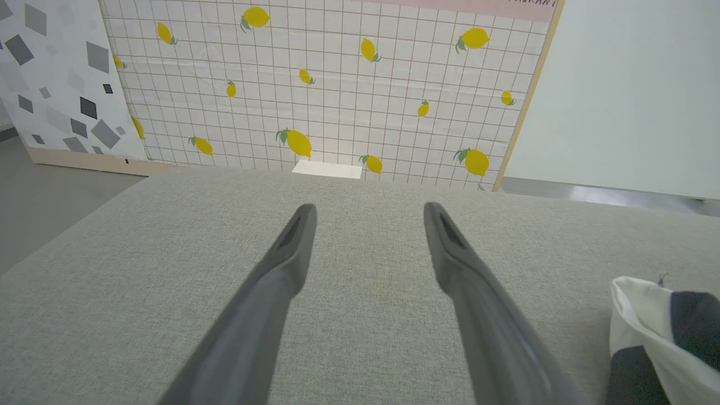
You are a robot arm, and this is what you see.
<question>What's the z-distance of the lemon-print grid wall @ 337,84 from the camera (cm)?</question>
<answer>Roughly 83.0 cm from the viewpoint.</answer>
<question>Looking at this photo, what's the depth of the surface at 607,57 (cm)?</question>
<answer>85.8 cm, roughly.</answer>
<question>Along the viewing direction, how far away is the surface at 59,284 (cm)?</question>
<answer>It's about 22.2 cm away.</answer>
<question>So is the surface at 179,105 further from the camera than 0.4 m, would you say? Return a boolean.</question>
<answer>True</answer>
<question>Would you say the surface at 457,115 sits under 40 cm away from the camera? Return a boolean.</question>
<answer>False</answer>
